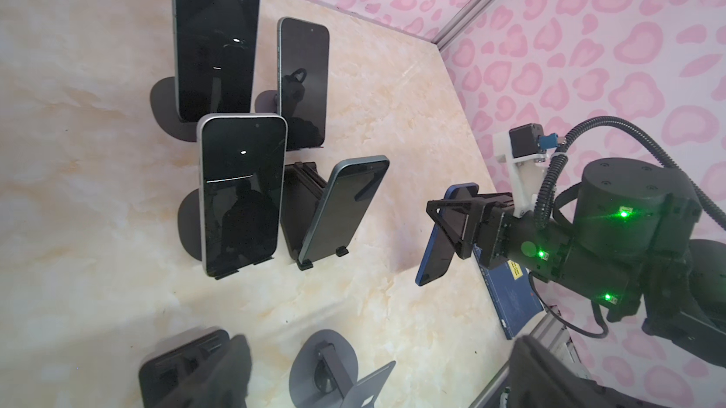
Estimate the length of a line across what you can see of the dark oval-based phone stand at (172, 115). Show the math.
True size ≈ 7.3 cm
Opposite edges: (156, 82), (185, 141)
Size in the image = √((185 - 156)² + (141 - 82)²) = 66 px
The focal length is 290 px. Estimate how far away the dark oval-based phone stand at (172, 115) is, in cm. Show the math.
Distance from the camera = focal length × true size / size in the image = 290 × 7.3 / 66 = 32.1 cm
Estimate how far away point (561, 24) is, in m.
0.655
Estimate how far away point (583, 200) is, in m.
0.245
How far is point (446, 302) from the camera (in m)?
0.494
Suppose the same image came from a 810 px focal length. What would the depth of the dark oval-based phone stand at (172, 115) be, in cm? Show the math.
Distance from the camera = focal length × true size / size in the image = 810 × 7.3 / 66 = 89.6 cm
